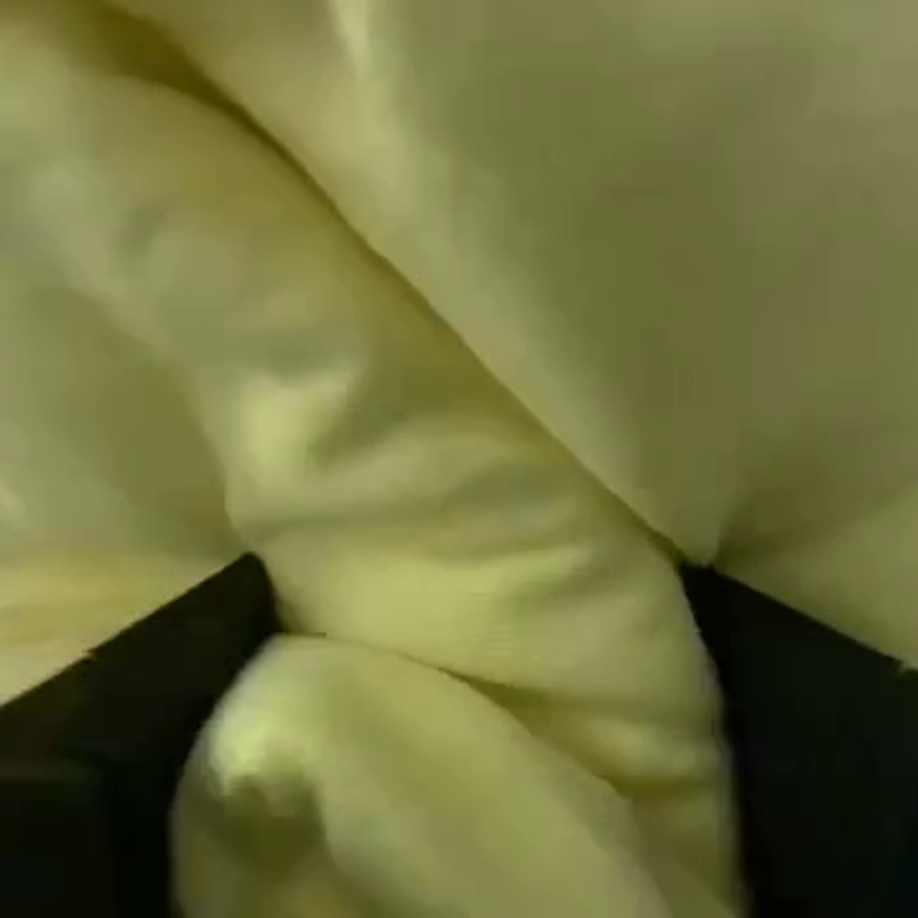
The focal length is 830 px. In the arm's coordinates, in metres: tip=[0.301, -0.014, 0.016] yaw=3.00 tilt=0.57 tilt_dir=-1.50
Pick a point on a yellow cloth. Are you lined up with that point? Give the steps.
Yellow cloth: pixel (450, 600)
Where the gripper would land: (470, 609)
Error right in the picture ≈ 0.000 m
Error up in the picture ≈ 0.000 m
Picture right, in the arm's axes = (cos(yaw), sin(yaw)) = (cos(3.00), sin(3.00)) = (-0.990, 0.141)
Picture up, in the arm's axes = (-sin(yaw), cos(yaw)) = (-0.141, -0.990)
Move = error right * picture right + error up * picture up = 0.000 * (-0.990, 0.141) + 0.000 * (-0.141, -0.990) = (0.000, 0.000) m
Target = tip + move = (0.301, -0.014) + (0.000, 0.000) = (0.301, -0.014) m
Length of the move = sqrt(0.000^2 + 0.000^2) = 0.000 m
Lined up (within 0.02 m)? 0.000 < 0.02, so yes
